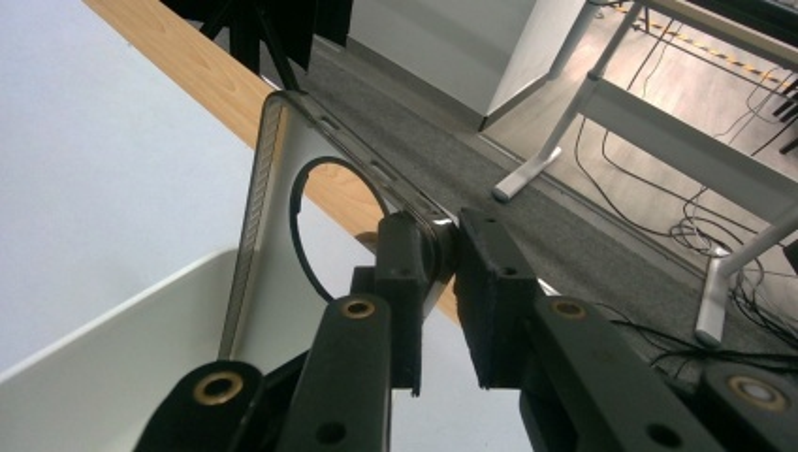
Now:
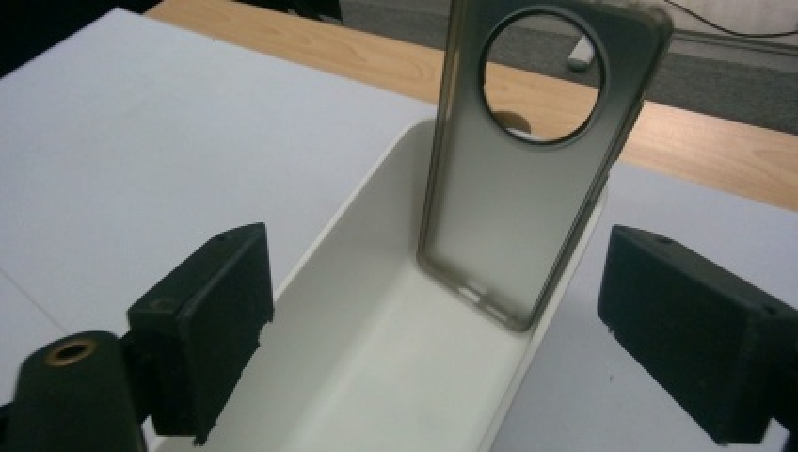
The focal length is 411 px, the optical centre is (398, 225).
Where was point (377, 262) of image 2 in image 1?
[142, 380]
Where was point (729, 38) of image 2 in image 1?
[620, 221]
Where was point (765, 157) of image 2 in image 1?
hidden
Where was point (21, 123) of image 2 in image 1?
out of view
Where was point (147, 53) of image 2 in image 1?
[43, 25]
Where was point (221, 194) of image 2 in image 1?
[26, 218]
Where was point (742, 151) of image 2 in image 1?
hidden
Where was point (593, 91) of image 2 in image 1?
hidden
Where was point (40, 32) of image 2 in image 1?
out of view
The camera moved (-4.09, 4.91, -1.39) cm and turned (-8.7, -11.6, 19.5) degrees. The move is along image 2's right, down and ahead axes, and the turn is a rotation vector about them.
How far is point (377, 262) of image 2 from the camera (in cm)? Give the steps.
In image 1: (142, 380)
Lens distortion: small
Without the rotation = (142, 380) rotated by (8.7, 11.6, -19.5) degrees = (300, 356)
Parallax in y = 356 - 262 = 94 px
Pixels from centre = 356 - 225 = 131 px
Depth = (focal length * move down - pixels from centre * move ahead) / parallax = (411 * 4.91 - 131 * (-1.39)) / 94 = (2018.01 - (-182.09)) / 94 = 2200.1 / 94 = 23.4 cm
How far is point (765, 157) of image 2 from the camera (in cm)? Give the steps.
In image 1: hidden, so can't triangulate
Depth by eye ≈ 30.9 cm
